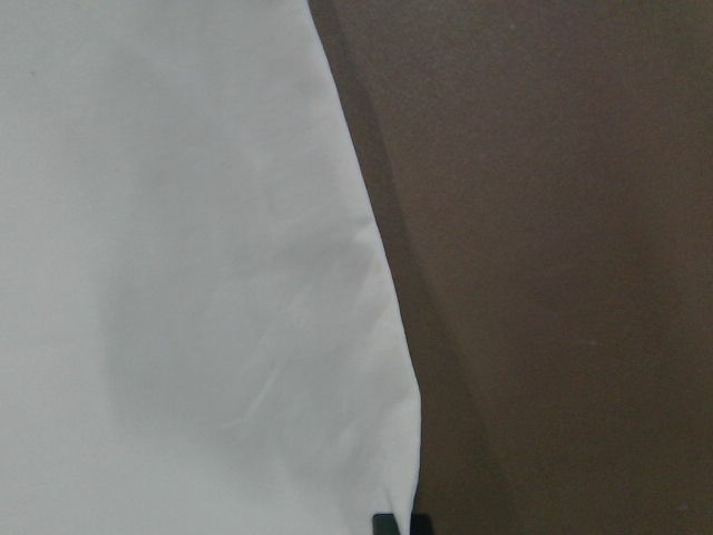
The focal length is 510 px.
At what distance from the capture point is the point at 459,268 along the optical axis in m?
0.16

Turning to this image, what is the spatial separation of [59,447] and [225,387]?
2.41 inches

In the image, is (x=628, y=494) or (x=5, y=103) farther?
(x=5, y=103)

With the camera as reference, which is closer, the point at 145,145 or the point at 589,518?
the point at 589,518

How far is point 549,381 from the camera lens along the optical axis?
156mm

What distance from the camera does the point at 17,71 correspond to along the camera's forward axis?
18.5 centimetres

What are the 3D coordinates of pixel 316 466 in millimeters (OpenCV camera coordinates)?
(-13, 62, 159)

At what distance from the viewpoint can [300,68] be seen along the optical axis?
6.73 inches

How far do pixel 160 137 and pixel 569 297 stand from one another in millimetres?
143

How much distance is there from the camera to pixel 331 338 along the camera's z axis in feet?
0.54

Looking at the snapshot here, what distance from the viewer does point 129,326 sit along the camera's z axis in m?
0.17

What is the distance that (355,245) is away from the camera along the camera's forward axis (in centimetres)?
16.5

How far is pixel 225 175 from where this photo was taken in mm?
172

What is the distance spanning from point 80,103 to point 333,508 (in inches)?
6.35

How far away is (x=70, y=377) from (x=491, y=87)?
0.554 feet

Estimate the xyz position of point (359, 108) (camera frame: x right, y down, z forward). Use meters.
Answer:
(0.000, -0.052, 0.169)

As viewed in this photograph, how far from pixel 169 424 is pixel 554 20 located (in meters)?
0.18

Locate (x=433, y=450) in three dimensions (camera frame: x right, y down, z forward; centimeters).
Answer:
(2.3, 5.7, 15.9)

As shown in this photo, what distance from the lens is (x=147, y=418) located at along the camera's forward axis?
16.9cm

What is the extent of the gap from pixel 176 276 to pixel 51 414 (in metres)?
0.06
